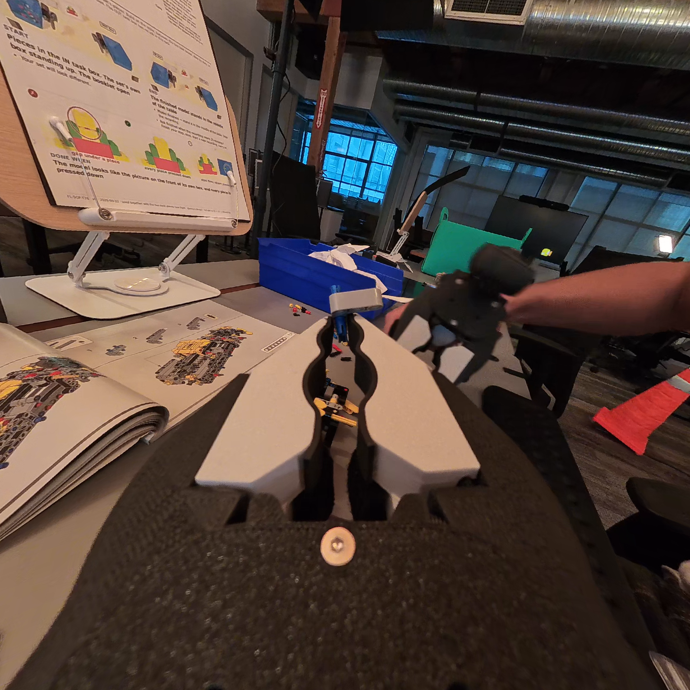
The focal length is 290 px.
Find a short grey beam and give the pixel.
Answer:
(356, 300)

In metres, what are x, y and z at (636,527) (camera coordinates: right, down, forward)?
(0.411, 0.256, 0.407)

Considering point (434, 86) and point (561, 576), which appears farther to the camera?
point (434, 86)

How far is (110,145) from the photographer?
1.105ft

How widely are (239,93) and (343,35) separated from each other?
1.62 m

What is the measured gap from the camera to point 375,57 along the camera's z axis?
179.75 inches

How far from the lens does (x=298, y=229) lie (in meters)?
1.51

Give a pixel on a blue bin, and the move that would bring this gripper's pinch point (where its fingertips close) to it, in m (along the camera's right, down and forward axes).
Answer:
(298, 272), offset (-0.096, -0.136, 0.448)

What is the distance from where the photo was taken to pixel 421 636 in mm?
41

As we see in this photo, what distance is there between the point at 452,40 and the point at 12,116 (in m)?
4.00

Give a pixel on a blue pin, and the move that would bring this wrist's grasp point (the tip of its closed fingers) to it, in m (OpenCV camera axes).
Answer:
(340, 329), offset (-0.002, 0.007, -0.018)

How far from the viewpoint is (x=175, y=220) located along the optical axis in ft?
1.28

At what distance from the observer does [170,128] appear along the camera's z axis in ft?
1.31

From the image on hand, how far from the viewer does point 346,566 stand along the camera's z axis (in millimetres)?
48

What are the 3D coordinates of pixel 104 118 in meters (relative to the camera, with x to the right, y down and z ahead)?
(-0.276, -0.260, 0.332)

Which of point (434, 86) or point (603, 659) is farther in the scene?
point (434, 86)

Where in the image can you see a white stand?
[91, 251]

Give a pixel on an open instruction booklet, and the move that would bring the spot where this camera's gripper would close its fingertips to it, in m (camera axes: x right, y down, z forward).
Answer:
(149, 373), offset (-0.206, 0.045, 0.152)

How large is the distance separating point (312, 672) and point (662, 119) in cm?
590.0

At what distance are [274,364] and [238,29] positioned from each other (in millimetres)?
5644

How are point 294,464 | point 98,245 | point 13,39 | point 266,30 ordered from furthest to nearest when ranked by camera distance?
point 266,30 > point 98,245 > point 13,39 > point 294,464

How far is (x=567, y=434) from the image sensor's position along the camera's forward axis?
1.76 metres
